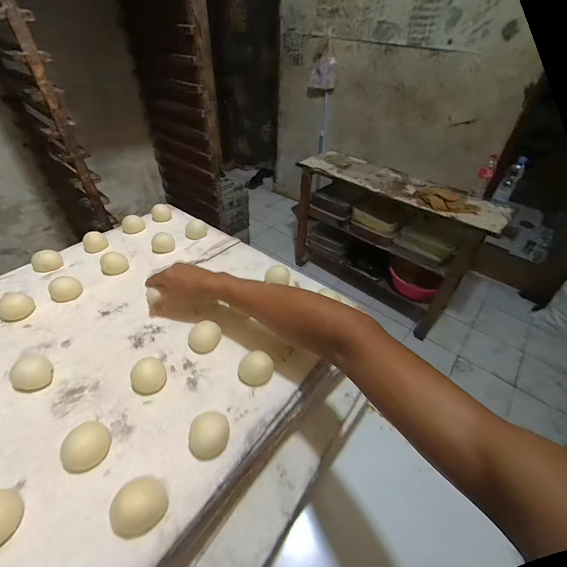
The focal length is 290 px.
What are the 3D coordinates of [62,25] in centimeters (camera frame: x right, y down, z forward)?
(-98.1, -114.5, 128.9)

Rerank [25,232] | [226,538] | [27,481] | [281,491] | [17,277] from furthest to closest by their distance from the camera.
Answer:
1. [25,232]
2. [17,277]
3. [281,491]
4. [226,538]
5. [27,481]

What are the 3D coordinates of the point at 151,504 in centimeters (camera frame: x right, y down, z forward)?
(-13.4, 22.5, 29.5)

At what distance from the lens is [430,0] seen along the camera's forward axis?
151.8cm

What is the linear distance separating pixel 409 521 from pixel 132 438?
47.6cm

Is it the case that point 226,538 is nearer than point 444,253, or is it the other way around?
point 226,538

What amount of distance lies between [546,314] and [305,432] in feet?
7.08

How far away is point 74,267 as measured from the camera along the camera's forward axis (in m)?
0.57

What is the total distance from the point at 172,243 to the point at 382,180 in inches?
52.60

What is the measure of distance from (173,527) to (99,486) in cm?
9.4

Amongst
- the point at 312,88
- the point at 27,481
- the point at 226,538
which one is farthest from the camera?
the point at 312,88

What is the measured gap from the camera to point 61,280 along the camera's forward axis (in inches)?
20.09

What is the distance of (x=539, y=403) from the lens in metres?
1.52

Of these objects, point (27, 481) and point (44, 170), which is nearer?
point (27, 481)

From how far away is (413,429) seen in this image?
0.845 ft

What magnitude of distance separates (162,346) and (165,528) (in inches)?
8.98

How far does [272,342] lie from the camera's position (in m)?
0.46

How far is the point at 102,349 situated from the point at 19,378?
96 mm

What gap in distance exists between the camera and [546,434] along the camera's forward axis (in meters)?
1.52

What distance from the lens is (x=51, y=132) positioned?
987mm

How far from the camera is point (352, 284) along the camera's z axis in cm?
211.3

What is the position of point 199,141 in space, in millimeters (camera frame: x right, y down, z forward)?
(-427, -722, 1477)

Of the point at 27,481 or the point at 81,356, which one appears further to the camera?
the point at 81,356
